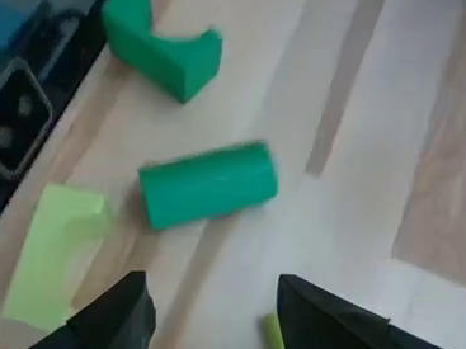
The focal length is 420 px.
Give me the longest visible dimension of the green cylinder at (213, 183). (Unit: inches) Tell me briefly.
Best guess, 2.3 inches.

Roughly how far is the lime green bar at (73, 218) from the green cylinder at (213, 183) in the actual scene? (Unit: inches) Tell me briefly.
Approximately 2.5 inches.

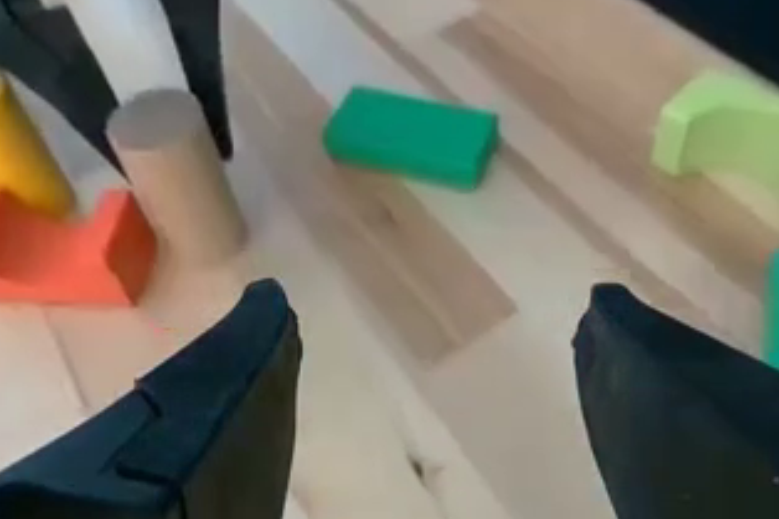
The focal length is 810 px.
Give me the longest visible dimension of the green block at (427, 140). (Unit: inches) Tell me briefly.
Best guess, 2.4 inches.

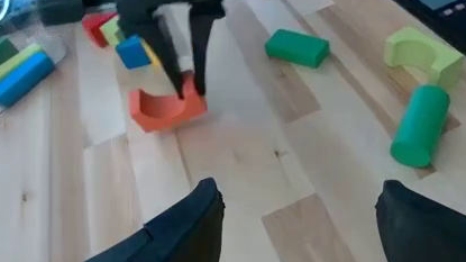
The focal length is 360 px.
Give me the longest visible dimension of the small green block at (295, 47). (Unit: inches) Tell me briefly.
Best guess, 2.5 inches.

